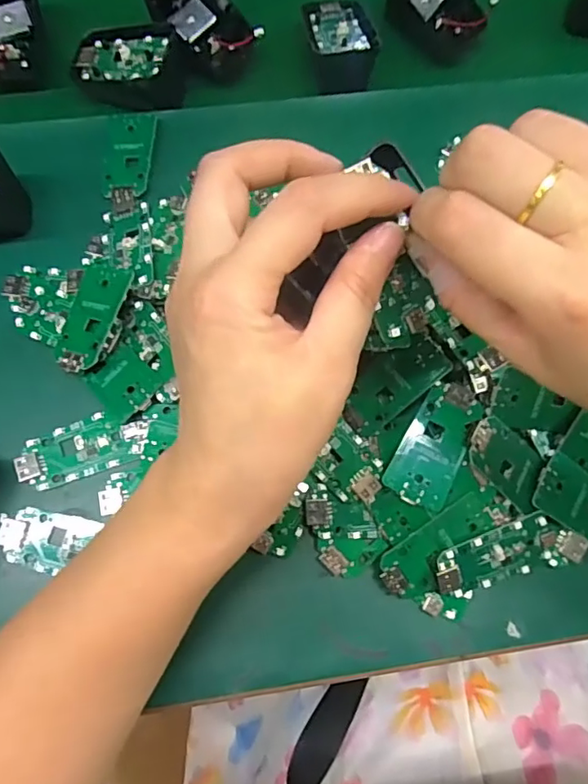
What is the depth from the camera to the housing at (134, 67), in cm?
34.4
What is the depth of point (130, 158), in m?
0.333
